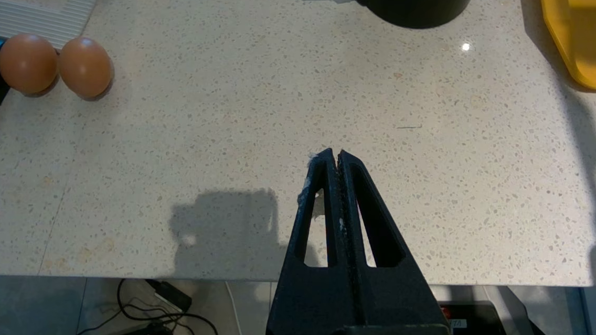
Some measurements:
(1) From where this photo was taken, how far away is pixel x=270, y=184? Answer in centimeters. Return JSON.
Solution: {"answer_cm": 33.1}
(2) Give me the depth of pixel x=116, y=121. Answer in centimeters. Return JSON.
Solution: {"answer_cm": 35.5}
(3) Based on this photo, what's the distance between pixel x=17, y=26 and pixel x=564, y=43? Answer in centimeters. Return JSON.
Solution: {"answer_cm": 59.9}
